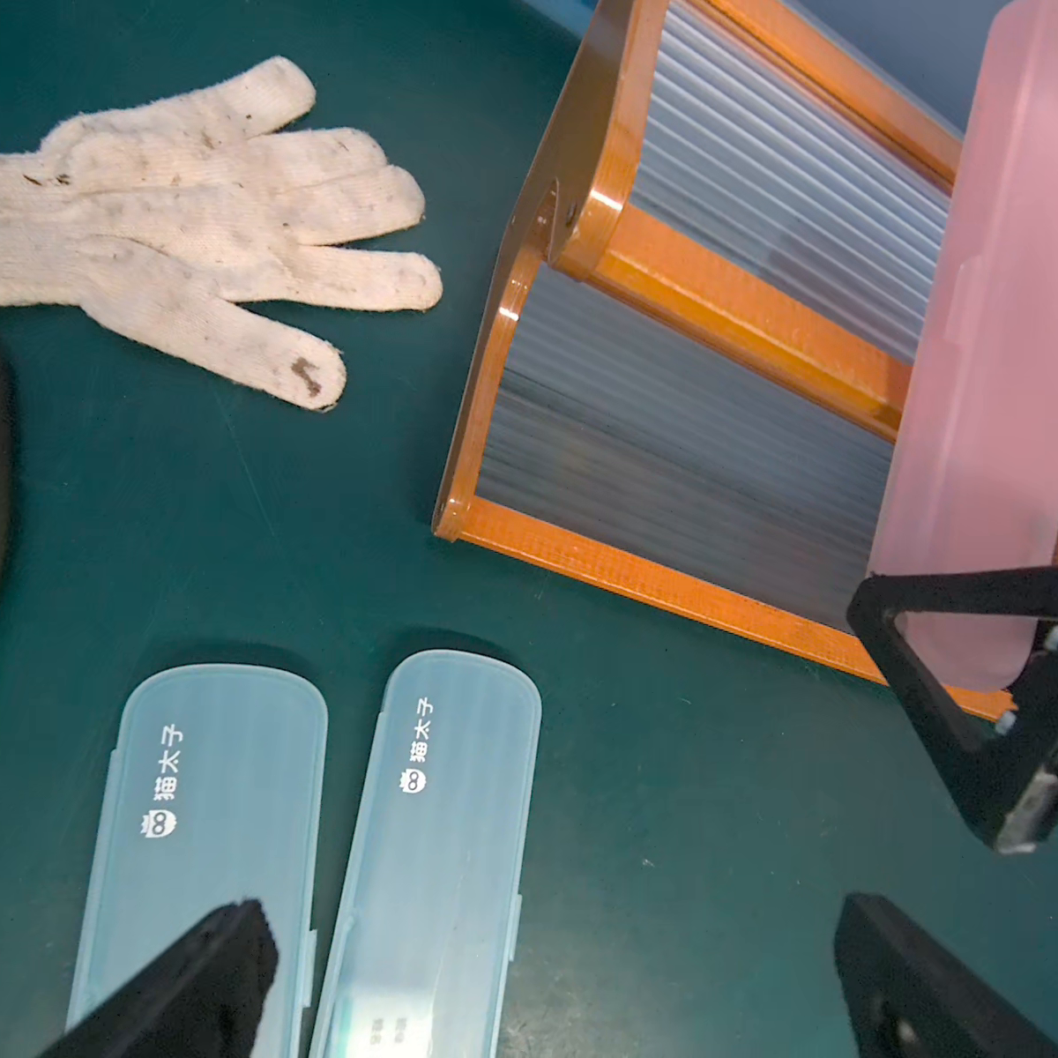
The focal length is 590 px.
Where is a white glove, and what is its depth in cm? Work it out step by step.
Location: (168, 211)
Edges: (12, 305), (423, 202)
Size in pixels = √((423 - 12)² + (305 - 202)²) = 424 px
Actual size ≈ 19.0 cm
Depth = focal length · actual size / size in pixels = 590 · 19.0 / 424 = 26.4 cm
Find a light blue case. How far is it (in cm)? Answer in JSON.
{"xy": [215, 769], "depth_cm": 23.1}
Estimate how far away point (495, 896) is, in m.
0.258
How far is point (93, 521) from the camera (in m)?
0.241
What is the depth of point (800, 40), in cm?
22.7
